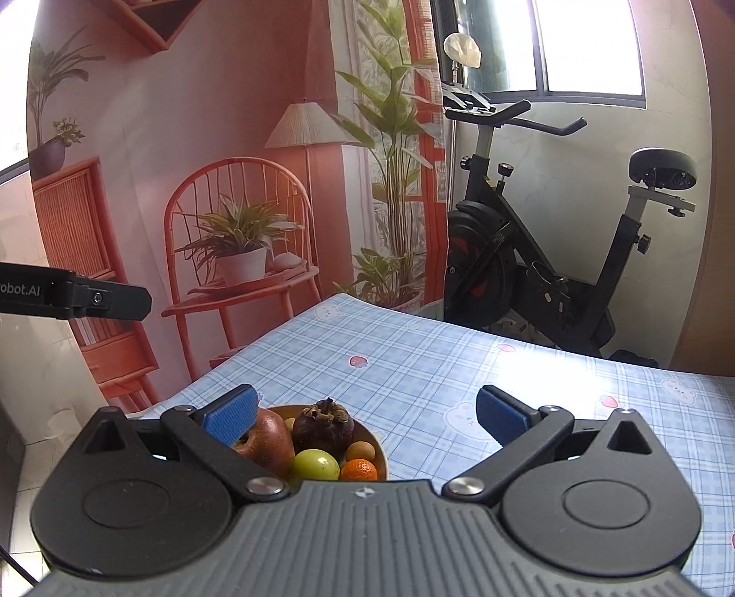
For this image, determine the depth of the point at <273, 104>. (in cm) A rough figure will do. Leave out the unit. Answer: 79
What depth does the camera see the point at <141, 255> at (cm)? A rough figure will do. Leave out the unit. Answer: 75
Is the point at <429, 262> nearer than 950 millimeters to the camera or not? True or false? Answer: False
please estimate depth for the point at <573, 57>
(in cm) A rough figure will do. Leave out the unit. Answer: 96
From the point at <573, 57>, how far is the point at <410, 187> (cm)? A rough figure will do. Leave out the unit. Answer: 98
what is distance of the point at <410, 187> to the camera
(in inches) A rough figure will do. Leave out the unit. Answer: 43
